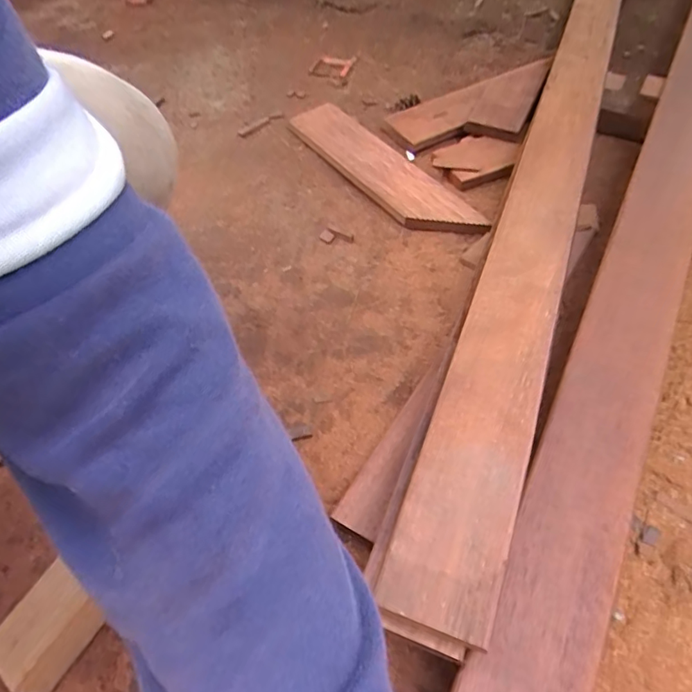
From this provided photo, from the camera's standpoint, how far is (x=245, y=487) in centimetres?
17.9

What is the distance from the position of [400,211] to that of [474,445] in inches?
16.73

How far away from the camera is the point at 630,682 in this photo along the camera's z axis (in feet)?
1.321

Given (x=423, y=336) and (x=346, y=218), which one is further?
(x=346, y=218)

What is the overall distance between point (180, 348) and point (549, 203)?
57.8 centimetres

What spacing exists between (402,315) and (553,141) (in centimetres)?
34.2

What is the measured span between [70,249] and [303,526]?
0.409 ft

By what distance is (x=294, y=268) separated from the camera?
715 mm

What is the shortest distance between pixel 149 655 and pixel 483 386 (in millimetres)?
361

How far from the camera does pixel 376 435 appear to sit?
21.93 inches

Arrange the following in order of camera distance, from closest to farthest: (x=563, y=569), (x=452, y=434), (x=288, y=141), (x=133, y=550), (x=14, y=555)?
(x=133, y=550) → (x=563, y=569) → (x=452, y=434) → (x=14, y=555) → (x=288, y=141)

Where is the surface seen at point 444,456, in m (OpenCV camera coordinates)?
(0.085, 0.094, 0.432)

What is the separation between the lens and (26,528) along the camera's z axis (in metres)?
0.510

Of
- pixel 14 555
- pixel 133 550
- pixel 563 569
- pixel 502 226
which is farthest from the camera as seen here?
pixel 502 226

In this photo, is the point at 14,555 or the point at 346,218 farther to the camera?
the point at 346,218

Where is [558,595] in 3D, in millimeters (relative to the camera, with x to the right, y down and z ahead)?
(163, 192, 380)

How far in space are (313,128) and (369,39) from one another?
0.354m

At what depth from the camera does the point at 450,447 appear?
43.7cm

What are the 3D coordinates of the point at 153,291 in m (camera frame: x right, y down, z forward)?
(-0.068, -0.019, 0.185)

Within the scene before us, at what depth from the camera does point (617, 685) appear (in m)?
0.402

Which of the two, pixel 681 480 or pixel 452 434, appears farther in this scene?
pixel 681 480

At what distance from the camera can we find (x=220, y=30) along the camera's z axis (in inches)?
43.97

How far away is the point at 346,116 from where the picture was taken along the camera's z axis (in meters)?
0.848
